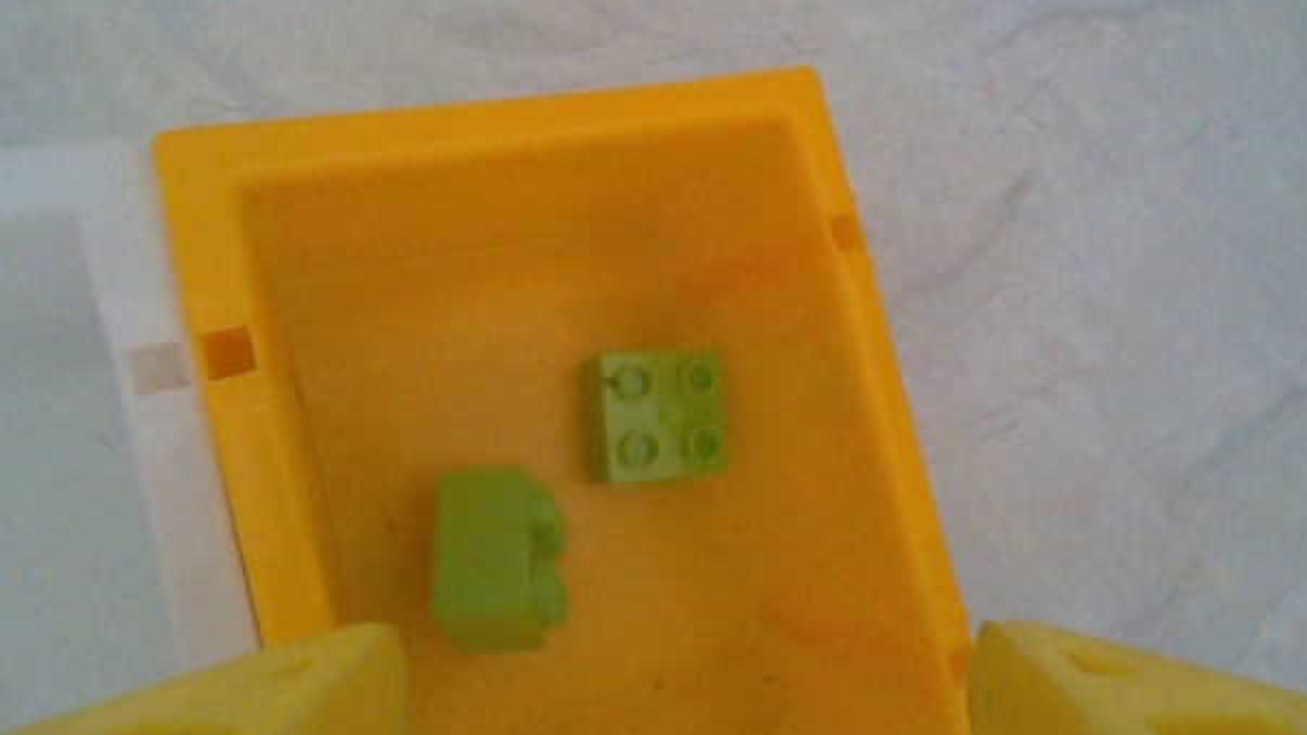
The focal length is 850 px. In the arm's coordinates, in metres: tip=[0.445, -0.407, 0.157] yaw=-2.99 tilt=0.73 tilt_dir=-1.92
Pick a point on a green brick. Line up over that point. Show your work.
Green brick: at (660, 415)
Spot straight below the gripper: (507, 584)
Gap right in the picture ≈ 0.038 m
Gap up in the picture ≈ 0.038 m
Picture right, in the arm's axes = (cos(yaw), sin(yaw)) = (cos(-2.99), sin(-2.99)) = (-0.989, -0.151)
Picture up, in the arm's axes = (-sin(yaw), cos(yaw)) = (0.151, -0.989)
Move = gap right · picture right + gap up · picture up = 0.038 · (-0.989, -0.151) + 0.038 · (0.151, -0.989) = (-0.032, -0.043) m
Target = tip + move = (0.445, -0.407) + (-0.032, -0.043) = (0.413, -0.450) m
Distance to move = √((-0.032)² + (-0.043)²) = 0.054 m
Lined up already (within 0.02 m)? 0.054 ≥ 0.02, so no
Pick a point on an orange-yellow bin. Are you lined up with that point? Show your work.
Orange-yellow bin: at (878, 384)
Spot straight below the gripper: (507, 584)
Gap right in the picture ≈ 0.063 m
Gap up in the picture ≈ 0.040 m
Picture right, in the arm's axes = (cos(yaw), sin(yaw)) = (cos(-2.99), sin(-2.99)) = (-0.989, -0.151)
Picture up, in the arm's axes = (-sin(yaw), cos(yaw)) = (0.151, -0.989)
Move = gap right · picture right + gap up · picture up = 0.063 · (-0.989, -0.151) + 0.040 · (0.151, -0.989) = (-0.056, -0.049) m
Target = tip + move = (0.445, -0.407) + (-0.056, -0.049) = (0.389, -0.456) m
Distance to move = √((-0.056)² + (-0.049)²) = 0.074 m
Lined up (within 0.02 m)? 0.074 ≥ 0.02, so no
